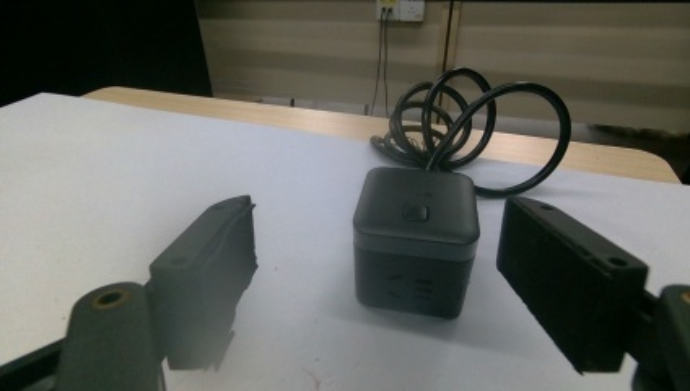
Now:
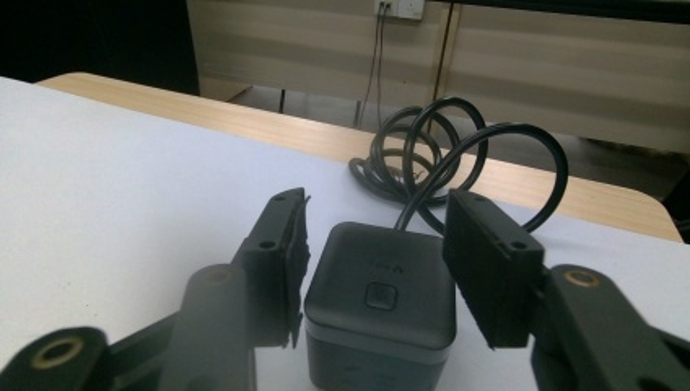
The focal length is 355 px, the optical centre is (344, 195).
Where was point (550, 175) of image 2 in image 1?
[557, 142]
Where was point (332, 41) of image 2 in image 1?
[338, 49]
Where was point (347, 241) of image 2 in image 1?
[382, 179]
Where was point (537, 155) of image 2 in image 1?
hidden
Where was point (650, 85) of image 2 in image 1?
[654, 67]
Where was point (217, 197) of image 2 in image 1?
[256, 174]
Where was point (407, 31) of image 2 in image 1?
[410, 33]
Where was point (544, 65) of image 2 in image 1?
[546, 56]
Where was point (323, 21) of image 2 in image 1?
[327, 31]
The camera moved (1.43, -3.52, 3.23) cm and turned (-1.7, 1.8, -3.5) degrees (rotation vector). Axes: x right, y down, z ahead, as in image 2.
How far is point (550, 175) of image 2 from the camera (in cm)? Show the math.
In image 1: (557, 142)
Lens distortion: small
With the camera's turn undone = (557, 142) rotated by (1.7, -1.8, 3.5) degrees = (546, 145)
Shift in y = 145 - 175 = -30 px
Pixels from centre = 145 - 195 = -50 px
Depth = (focal length * move down - pixels from centre * move ahead) / shift = (355 * (-3.52) - (-50) * 3.23) / (-30) = (-1249.6 - (-161.5)) / (-30) = -1088.1 / (-30) = 36.3 cm
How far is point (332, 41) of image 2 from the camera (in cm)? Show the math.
In image 1: (338, 49)
Lens distortion: small
With the camera's turn undone = (338, 49) rotated by (1.7, -1.8, 3.5) degrees = (336, 36)
Shift in y = 36 - 41 = -5 px, too small to triangulate
Estimated depth ~ 133.8 cm
